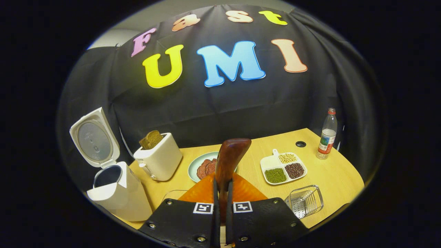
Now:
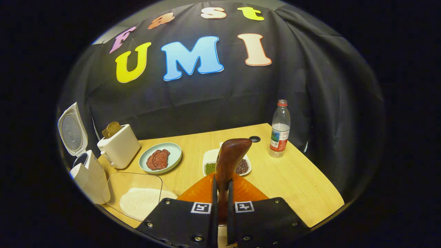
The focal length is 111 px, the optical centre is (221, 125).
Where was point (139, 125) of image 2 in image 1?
[178, 133]
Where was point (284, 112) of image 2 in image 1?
[333, 119]
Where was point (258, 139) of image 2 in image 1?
[303, 144]
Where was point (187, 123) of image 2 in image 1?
[232, 131]
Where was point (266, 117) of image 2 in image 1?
[304, 122]
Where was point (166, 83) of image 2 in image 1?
[207, 89]
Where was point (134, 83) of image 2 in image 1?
[170, 89]
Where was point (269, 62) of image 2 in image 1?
[305, 68]
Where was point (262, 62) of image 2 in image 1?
[299, 68]
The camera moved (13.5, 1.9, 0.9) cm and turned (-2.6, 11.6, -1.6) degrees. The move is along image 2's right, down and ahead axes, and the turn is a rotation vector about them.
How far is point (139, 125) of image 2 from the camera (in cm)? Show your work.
Match in image 1: (178, 133)
Lens distortion: too large to triangulate
Estimated depth ~ 61.5 cm
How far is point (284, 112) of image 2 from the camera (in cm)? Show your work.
Match in image 1: (333, 119)
Lens distortion: too large to triangulate
Estimated depth ~ 28.7 cm
